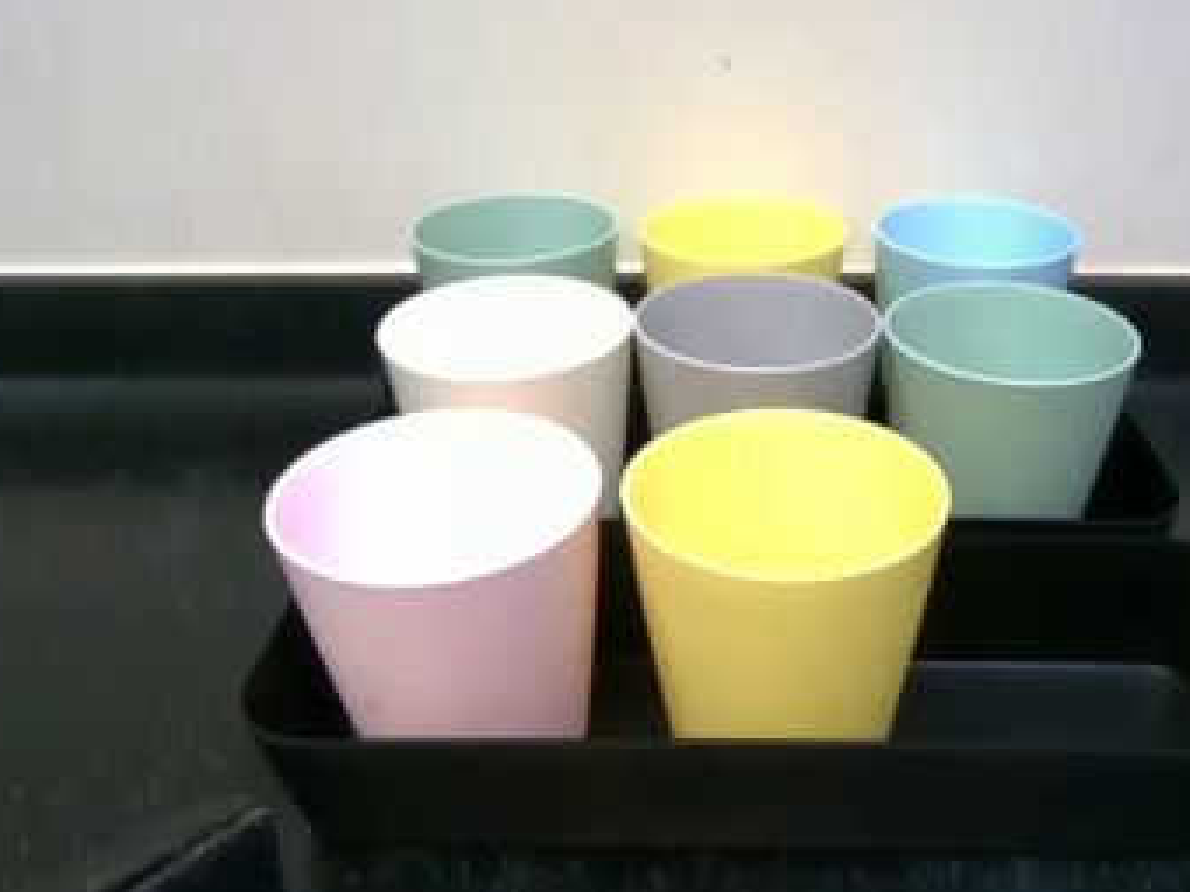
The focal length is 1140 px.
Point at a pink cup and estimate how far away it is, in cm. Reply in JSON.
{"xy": [432, 515], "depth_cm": 28.1}
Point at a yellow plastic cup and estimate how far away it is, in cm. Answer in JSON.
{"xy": [782, 501], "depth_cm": 29.0}
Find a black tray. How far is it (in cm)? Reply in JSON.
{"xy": [1118, 701], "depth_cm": 32.3}
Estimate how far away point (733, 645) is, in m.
0.245
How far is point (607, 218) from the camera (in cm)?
41.1
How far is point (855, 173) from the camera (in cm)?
46.0
